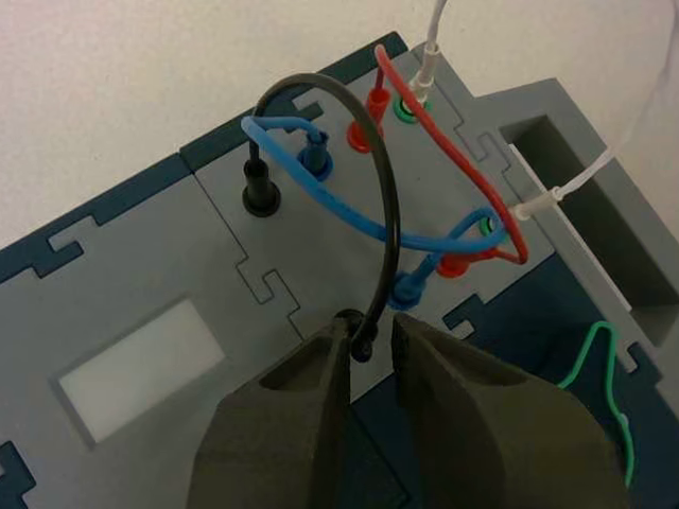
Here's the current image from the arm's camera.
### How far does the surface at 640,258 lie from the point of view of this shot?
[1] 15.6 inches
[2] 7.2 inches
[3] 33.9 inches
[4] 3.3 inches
[2] 7.2 inches

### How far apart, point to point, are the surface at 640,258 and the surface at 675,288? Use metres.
0.017 metres

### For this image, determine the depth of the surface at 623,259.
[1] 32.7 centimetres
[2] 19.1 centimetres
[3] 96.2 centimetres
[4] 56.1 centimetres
[2] 19.1 centimetres

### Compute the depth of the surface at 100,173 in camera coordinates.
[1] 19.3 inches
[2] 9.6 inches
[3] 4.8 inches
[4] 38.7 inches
[2] 9.6 inches

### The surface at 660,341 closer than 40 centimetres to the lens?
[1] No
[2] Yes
[2] Yes

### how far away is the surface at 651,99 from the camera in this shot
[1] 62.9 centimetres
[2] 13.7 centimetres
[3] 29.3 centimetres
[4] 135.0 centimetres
[3] 29.3 centimetres

